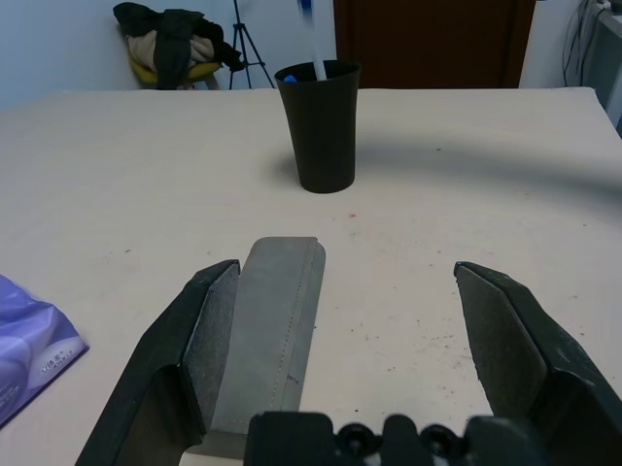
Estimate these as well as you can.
Which is nearer to us in this shot, point (14, 222) or point (85, 83)?
point (14, 222)

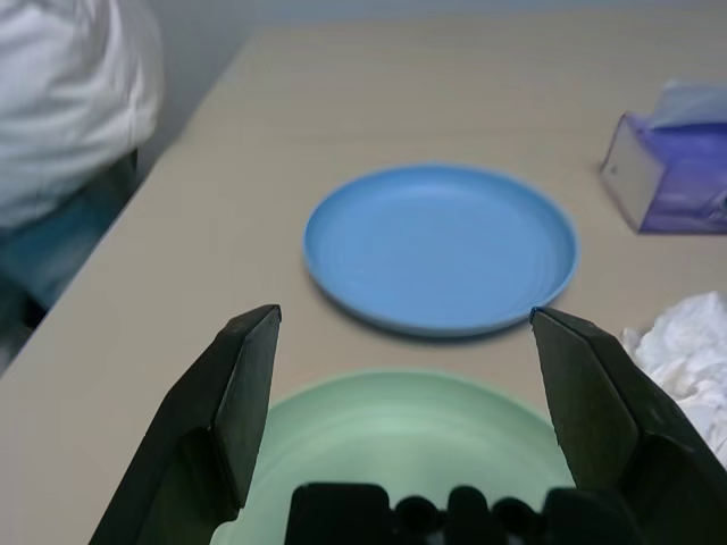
Which is nearer to us in this shot, point (481, 263) or point (431, 139)?
point (481, 263)

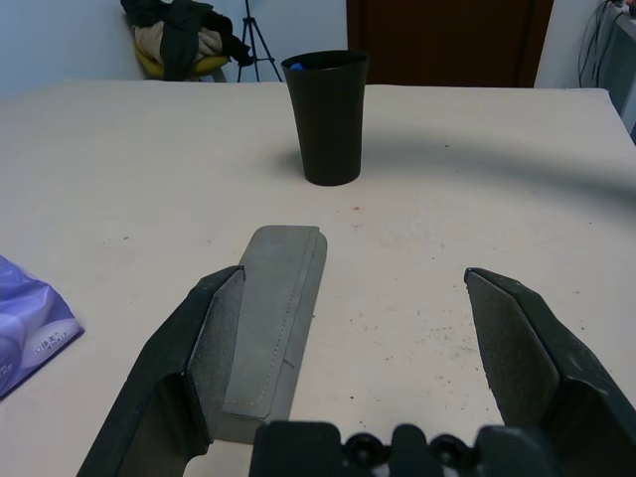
Which is nearer to us in this shot, point (192, 408) or point (269, 406)?
point (192, 408)

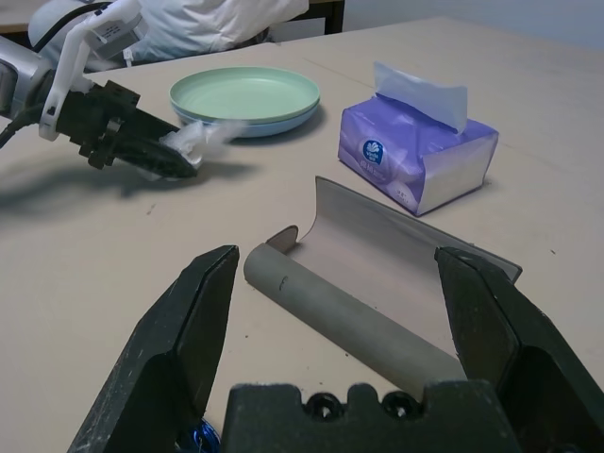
Which is nearer to us in this shot, point (454, 54) or point (397, 73)?
point (397, 73)

